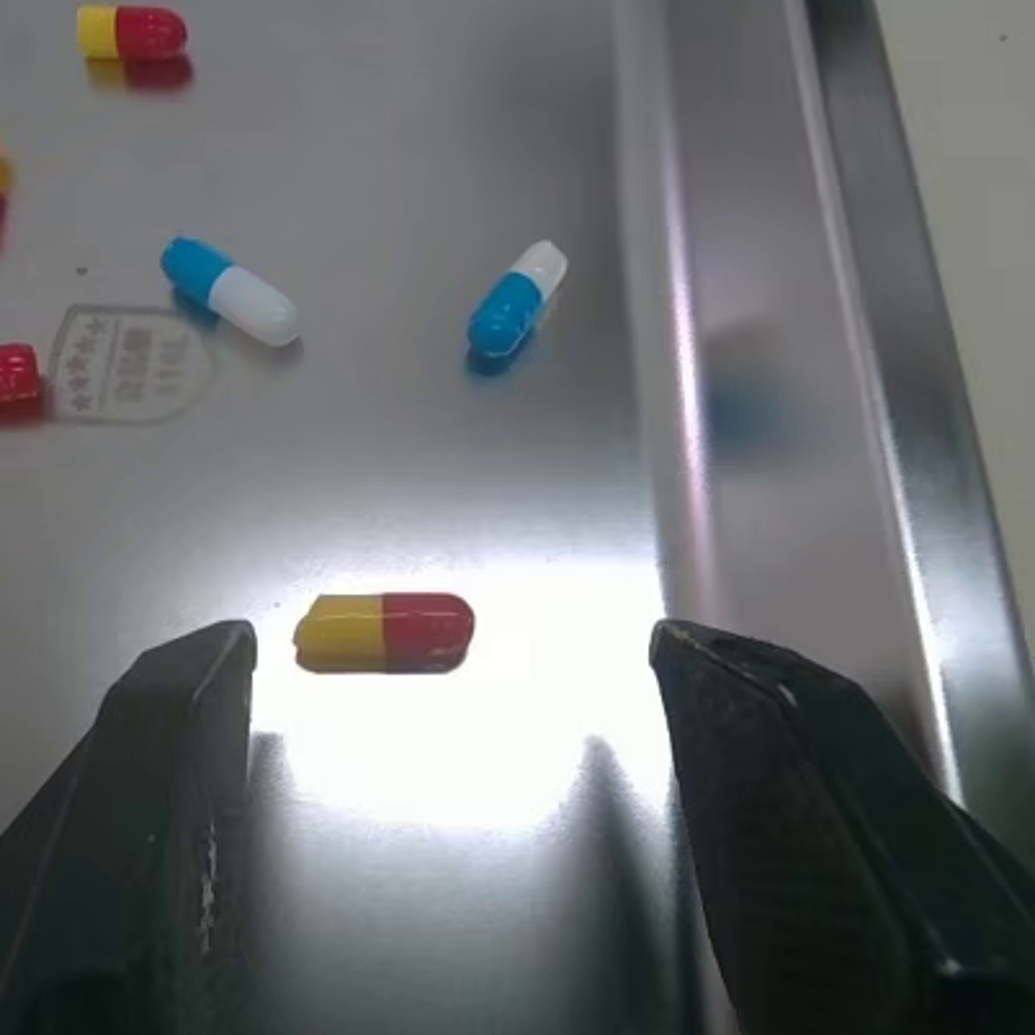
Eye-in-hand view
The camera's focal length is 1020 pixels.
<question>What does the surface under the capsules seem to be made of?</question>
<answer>Shiny metal, likely stainless steel</answer>
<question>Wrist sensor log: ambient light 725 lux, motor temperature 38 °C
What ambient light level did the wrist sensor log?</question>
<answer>725 lux</answer>
<question>Compute the real length of the red-yellow capsule located at (387,629). [cm]</question>
<answer>Approximately 2 cm</answer>
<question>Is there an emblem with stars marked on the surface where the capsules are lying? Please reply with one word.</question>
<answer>Yes</answer>
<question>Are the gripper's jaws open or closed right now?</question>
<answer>The gripper's jaws are open.</answer>
